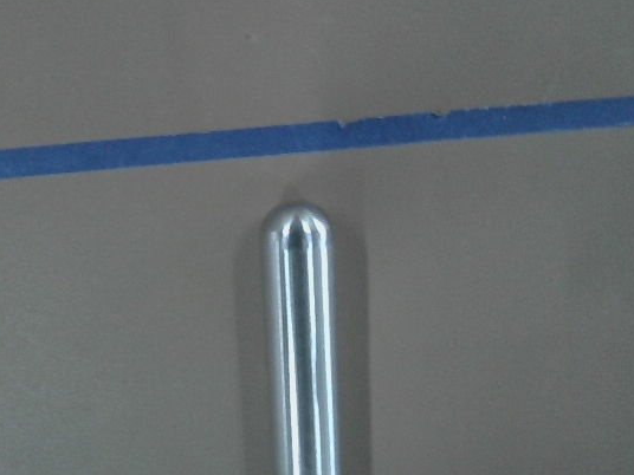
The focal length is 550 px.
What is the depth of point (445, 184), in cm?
18.8
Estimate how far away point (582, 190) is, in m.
0.19
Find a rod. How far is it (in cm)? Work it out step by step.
Position in the image: (297, 229)
Edges: (271, 365), (334, 362)
Size in the image = √((334 - 271)² + (365 - 362)²) = 63 px
Physical size ≈ 2.2 cm
Depth = focal length × physical size / size in the image = 550 × 2.2 / 63 = 19.2 cm
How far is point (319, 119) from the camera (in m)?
0.18
